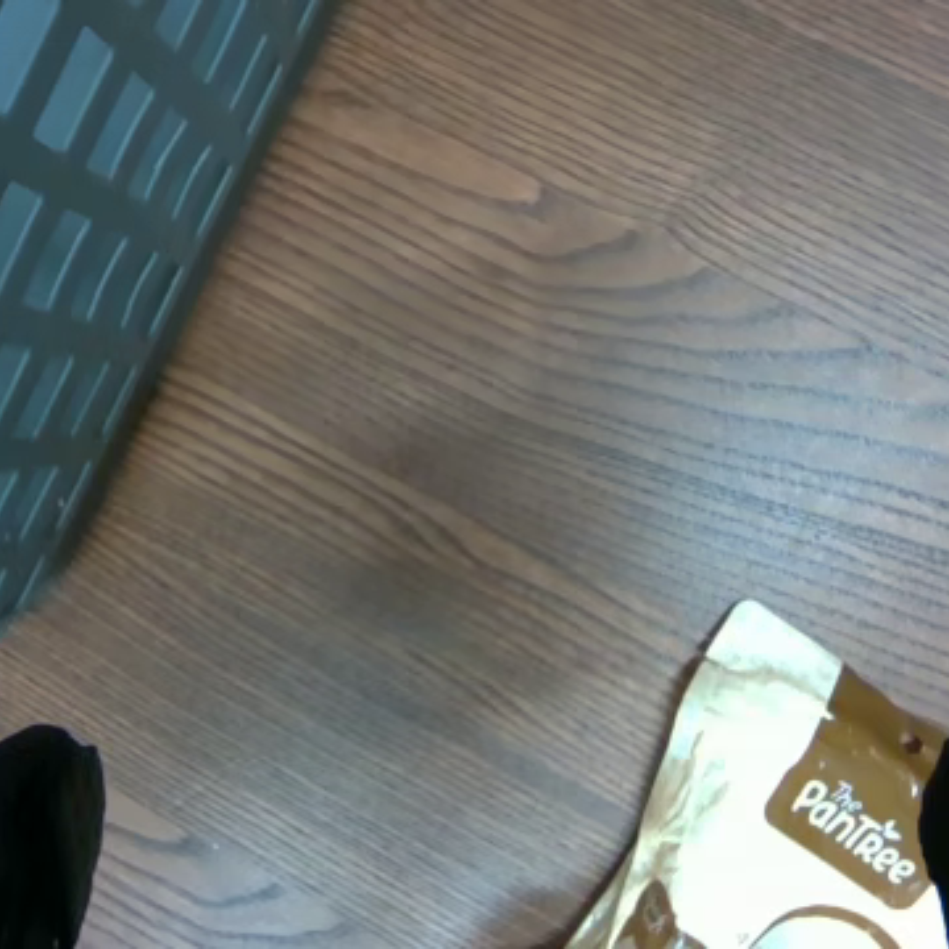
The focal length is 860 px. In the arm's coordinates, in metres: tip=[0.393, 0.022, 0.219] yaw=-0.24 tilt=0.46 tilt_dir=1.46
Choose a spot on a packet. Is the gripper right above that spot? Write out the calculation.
Packet: pixel (771, 865)
Going straight down, the gripper lands at: (534, 568)
Offset right in the picture ≈ 0.083 m
Offset up in the picture ≈ -0.100 m
Picture right, in the arm's axes = (cos(yaw), sin(yaw)) = (cos(-0.24), sin(-0.24)) = (0.971, -0.238)
Picture up, in the arm's axes = (-sin(yaw), cos(yaw)) = (0.238, 0.971)
Move = offset right * picture right + offset up * picture up = 0.083 * (0.971, -0.238) + (-0.100) * (0.238, 0.971) = (0.057, -0.117) m
Goal = tip + move = (0.393, 0.022) + (0.057, -0.117) = (0.450, -0.095) m
Distance to move = sqrt(0.057^2 + (-0.117)^2) = 0.130 m
Lined up (within 0.02 m)? 0.130 >= 0.02, so no
